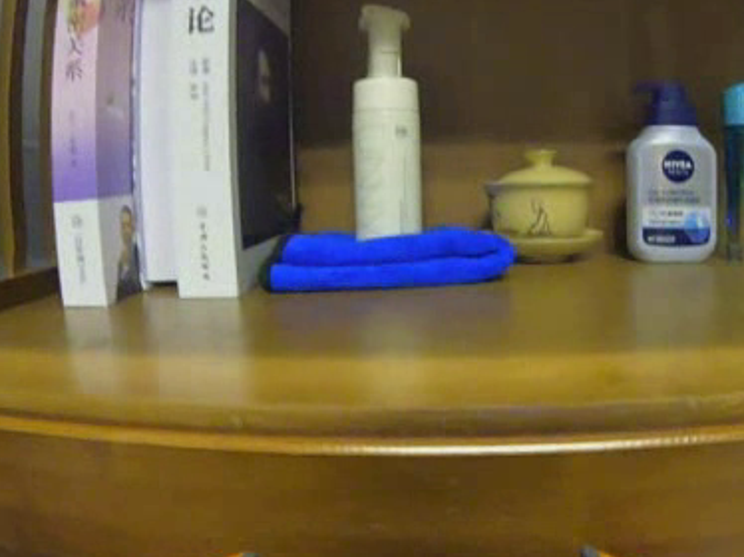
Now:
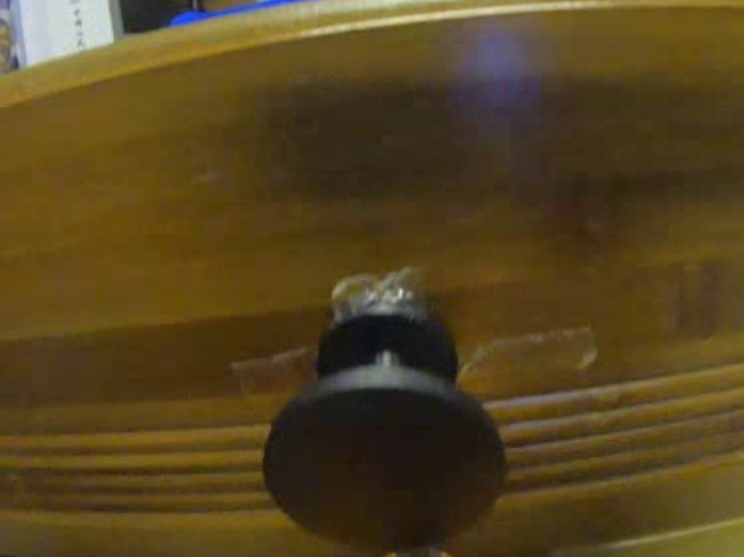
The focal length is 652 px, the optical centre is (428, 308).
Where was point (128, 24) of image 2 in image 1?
[244, 239]
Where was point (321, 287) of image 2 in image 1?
out of view
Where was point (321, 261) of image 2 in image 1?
out of view
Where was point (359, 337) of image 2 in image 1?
out of view
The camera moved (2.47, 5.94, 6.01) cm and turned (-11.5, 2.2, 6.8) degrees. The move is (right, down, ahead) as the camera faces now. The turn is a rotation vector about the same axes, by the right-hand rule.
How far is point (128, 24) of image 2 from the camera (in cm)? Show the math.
In image 1: (244, 239)
Lens distortion: too large to triangulate
Estimated depth ≈ 26.4 cm
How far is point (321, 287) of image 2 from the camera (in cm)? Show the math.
In image 1: out of view, so can't triangulate
Estimated depth ≈ 12.6 cm
